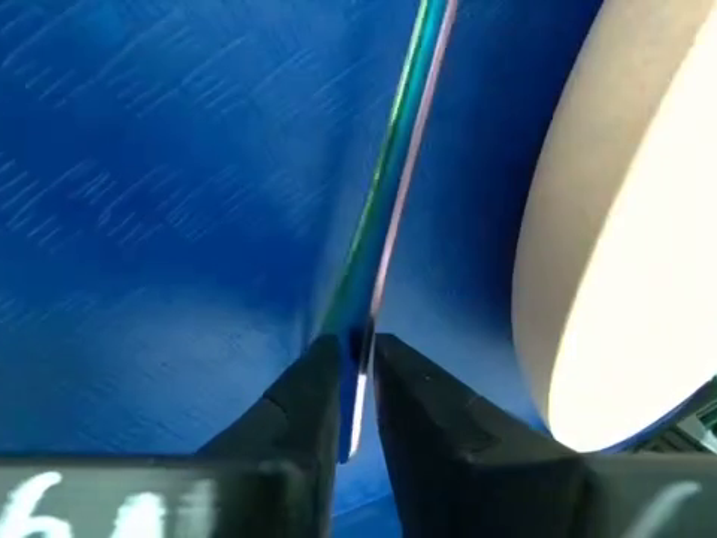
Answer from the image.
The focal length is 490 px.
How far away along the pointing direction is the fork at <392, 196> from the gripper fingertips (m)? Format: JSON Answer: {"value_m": 0.013}
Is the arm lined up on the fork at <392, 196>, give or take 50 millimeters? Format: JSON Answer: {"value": true}
